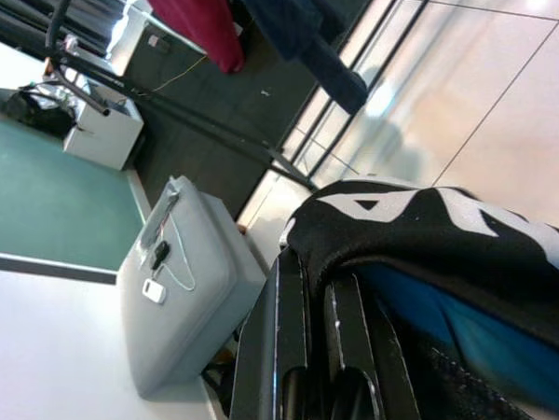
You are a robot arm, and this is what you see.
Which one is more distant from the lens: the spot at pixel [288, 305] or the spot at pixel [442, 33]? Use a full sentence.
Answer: Out of the spot at pixel [288, 305] and the spot at pixel [442, 33], the one further from the camera is the spot at pixel [442, 33].
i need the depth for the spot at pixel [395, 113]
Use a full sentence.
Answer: The camera depth at the spot at pixel [395, 113] is 109.9 centimeters.
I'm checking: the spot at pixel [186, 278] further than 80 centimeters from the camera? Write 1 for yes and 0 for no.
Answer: 1
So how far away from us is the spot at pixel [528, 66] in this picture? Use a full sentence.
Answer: Along the camera's viewing axis, the spot at pixel [528, 66] is 89.9 centimeters out.
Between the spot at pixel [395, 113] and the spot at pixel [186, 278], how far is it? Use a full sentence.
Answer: The spot at pixel [186, 278] and the spot at pixel [395, 113] sit about 75.5 centimeters from each other.
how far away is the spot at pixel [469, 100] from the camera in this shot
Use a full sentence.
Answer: The image puts the spot at pixel [469, 100] at a depth of 97.0 centimeters.
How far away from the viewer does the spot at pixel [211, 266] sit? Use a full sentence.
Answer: The spot at pixel [211, 266] has a depth from the camera of 98.8 centimeters.
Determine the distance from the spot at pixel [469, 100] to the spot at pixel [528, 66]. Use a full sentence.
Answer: The spot at pixel [469, 100] and the spot at pixel [528, 66] are 14.4 centimeters apart.
